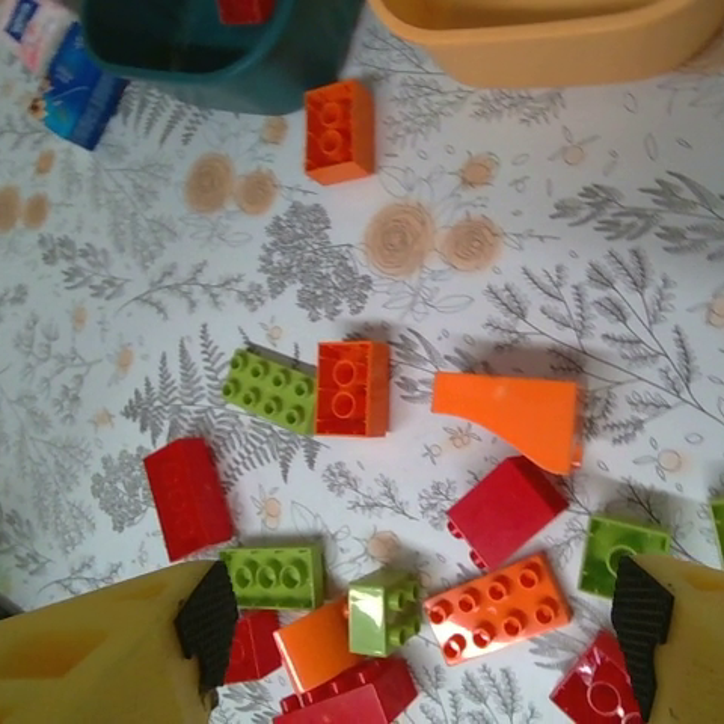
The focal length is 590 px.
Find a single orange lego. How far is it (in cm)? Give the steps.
Location: (340, 131)
Opposite edges: (338, 82), (341, 182)
Size in pixels = √((341 - 338)² + (182 - 82)²) = 100 px
True size ≈ 5.3 cm
Depth = focal length · true size / size in pixels = 590 · 5.3 / 100 = 31.3 cm
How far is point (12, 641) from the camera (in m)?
0.07
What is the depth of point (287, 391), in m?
0.33
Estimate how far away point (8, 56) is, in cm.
48.7
